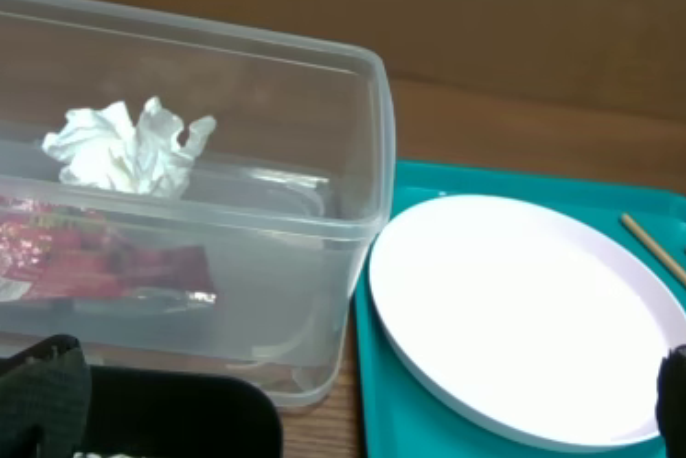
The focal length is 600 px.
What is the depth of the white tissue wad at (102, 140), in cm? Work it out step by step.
Physical size ≈ 8.9 cm
Edges: (47, 134), (201, 152)
Size in the image = √((201 − 47)² + (152 − 134)²) = 155 px
Distance from the camera = focal length × physical size / size in the image = 600 × 8.9 / 155 = 34.5 cm
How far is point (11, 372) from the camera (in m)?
0.076
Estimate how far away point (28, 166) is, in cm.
37.4
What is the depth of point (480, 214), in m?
0.402
